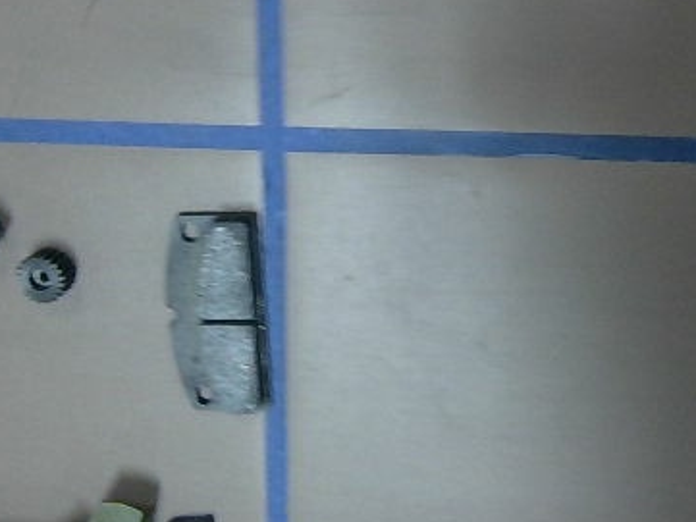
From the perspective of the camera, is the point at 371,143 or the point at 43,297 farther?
the point at 43,297

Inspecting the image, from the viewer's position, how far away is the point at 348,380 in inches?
15.41

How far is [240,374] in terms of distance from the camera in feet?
1.271

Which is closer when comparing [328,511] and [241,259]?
[241,259]

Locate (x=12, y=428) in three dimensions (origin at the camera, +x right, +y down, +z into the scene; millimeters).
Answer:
(-152, 76, 425)

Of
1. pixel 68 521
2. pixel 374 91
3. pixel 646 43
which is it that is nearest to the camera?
pixel 646 43

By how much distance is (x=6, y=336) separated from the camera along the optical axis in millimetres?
408

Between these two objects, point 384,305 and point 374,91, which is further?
point 384,305

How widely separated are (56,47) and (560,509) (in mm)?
289

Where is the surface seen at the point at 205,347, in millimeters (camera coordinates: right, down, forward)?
(-60, 36, 387)

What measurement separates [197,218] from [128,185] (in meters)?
0.033

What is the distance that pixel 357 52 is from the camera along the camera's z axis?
0.342m

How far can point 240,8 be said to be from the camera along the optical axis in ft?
1.124

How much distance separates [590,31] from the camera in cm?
32.5

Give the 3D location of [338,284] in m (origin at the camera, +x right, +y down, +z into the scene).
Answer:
(-0.004, 0.010, 0.376)

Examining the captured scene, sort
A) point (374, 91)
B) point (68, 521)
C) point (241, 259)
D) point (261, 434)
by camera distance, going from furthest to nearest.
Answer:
point (68, 521)
point (261, 434)
point (241, 259)
point (374, 91)

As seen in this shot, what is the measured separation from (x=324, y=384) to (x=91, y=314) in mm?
105

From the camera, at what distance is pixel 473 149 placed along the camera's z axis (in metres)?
0.348

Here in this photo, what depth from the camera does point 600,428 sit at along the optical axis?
381 millimetres

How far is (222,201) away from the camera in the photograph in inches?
14.61

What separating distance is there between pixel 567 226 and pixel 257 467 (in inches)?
6.98

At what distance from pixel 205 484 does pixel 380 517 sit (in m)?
0.081

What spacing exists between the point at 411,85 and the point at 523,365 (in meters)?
0.127
